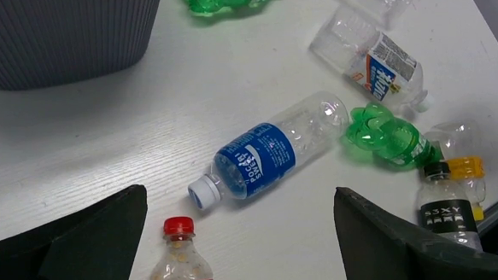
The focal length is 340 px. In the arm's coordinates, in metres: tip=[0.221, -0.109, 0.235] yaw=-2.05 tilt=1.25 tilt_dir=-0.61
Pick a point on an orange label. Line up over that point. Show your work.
Orange label: at (468, 166)
Spot straight below the gripper: (170, 236)
Gap right in the picture ~ 0.398 m
Gap up in the picture ~ 0.109 m
Picture right, in the arm's axes = (cos(yaw), sin(yaw)) = (cos(-2.05), sin(-2.05)) = (-0.461, -0.887)
Picture up, in the arm's axes = (-sin(yaw), cos(yaw)) = (0.887, -0.461)
Move = gap right * picture right + gap up * picture up = 0.398 * (-0.461, -0.887) + 0.109 * (0.887, -0.461) = (-0.087, -0.403) m
New position = tip + move = (0.221, -0.109) + (-0.087, -0.403) = (0.134, -0.512) m
Distance to move = sqrt((-0.087)**2 + (-0.403)**2) = 0.412 m
Already lined up (within 0.02 m)? 0.412 >= 0.02, so no
